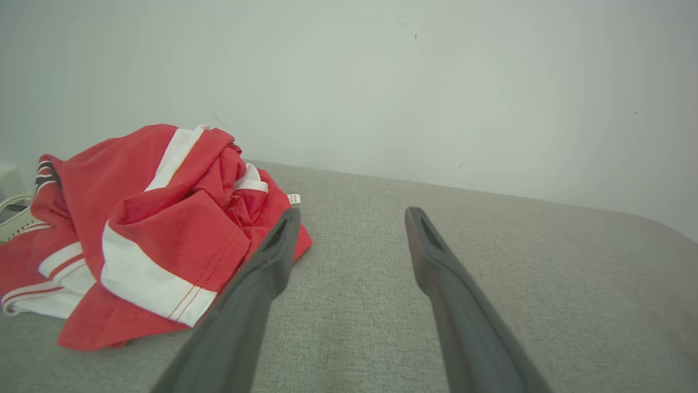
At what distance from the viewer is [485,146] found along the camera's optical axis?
0.591 meters

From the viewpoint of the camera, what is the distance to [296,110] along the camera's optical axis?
0.555 metres

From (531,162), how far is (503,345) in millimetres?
685

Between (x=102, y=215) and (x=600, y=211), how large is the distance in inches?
27.06

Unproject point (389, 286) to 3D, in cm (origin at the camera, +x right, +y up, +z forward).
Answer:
(3.6, -8.3, 22.5)

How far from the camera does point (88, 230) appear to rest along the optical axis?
0.175 m

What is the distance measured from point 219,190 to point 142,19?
1.645 ft

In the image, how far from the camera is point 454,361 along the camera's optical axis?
0.201 feet

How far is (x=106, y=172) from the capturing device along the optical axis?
20.9 centimetres

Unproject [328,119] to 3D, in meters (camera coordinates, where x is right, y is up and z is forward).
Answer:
(-0.038, 0.146, 0.563)

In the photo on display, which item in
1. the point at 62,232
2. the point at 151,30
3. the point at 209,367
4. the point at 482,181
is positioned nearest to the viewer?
the point at 209,367

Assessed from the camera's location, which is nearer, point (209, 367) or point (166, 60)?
point (209, 367)

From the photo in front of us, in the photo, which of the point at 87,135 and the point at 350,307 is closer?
the point at 350,307

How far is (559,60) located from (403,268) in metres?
0.568

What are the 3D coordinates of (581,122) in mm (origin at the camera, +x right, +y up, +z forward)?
(516, 145, 565)

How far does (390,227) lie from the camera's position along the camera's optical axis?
29.8 cm

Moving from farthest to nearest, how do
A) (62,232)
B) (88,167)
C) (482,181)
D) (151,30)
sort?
(482,181) → (151,30) → (88,167) → (62,232)

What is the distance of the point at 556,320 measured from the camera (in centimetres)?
21.7

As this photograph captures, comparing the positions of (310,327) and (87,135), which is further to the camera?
(87,135)

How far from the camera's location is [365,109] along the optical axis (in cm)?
55.4

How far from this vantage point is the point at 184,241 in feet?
0.587

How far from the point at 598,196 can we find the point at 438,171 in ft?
1.392

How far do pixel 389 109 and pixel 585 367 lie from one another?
48.3 cm
